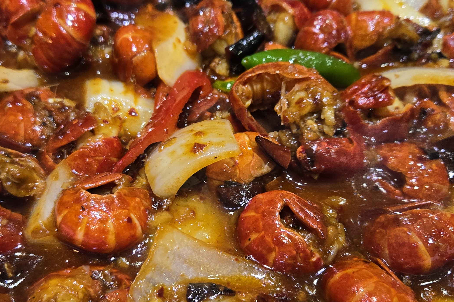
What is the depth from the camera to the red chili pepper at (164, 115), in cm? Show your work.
Edges: (112, 171), (216, 94)
Real span across the view ~ 5.9 cm
Apparent span = sqrt((216 - 112)**2 + (171 - 94)**2) = 129 px
Focal length ~ 580 px
Distance = focal length * real span / apparent span = 580 * 5.9 / 129 = 26.5 cm
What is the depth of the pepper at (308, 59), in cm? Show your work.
Edges: (248, 55), (359, 77)
Real span across the view ~ 5.6 cm
Apparent span = sqrt((359 - 248)**2 + (77 - 55)**2) = 113 px
Distance = focal length * real span / apparent span = 580 * 5.6 / 113 = 28.7 cm
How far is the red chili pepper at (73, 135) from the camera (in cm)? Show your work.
Edges: (44, 148), (94, 117)
Real span across the view ~ 2.6 cm
Apparent span = sqrt((94 - 44)**2 + (148 - 117)**2) = 59 px
Distance = focal length * real span / apparent span = 580 * 2.6 / 59 = 25.6 cm
